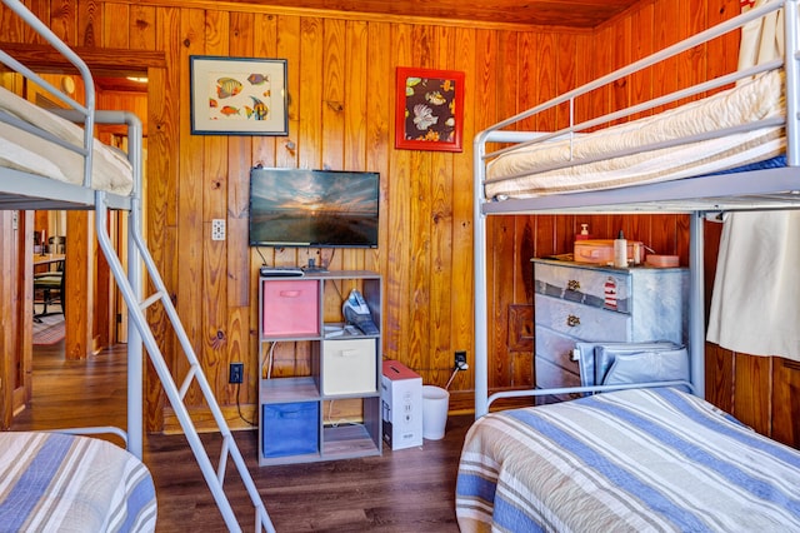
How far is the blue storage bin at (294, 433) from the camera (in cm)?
268.9
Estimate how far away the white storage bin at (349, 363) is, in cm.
274.4
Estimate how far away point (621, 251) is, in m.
2.574
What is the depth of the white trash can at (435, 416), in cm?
292.0
